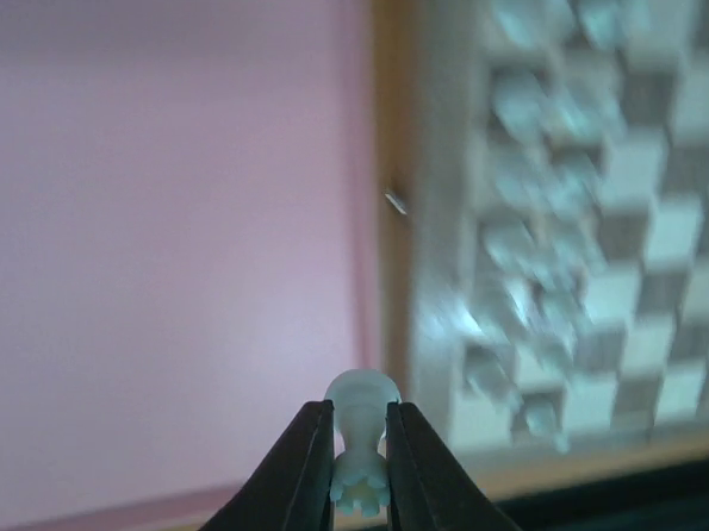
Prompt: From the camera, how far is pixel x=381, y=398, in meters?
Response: 0.107 m from the camera.

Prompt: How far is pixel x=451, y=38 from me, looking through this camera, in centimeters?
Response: 17.1 cm.

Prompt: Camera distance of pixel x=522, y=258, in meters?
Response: Estimated at 0.207 m.

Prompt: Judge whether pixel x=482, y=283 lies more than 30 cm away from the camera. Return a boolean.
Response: False

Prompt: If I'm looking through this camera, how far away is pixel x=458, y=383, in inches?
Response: 8.8 in or so.

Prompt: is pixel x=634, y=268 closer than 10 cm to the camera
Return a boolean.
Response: False

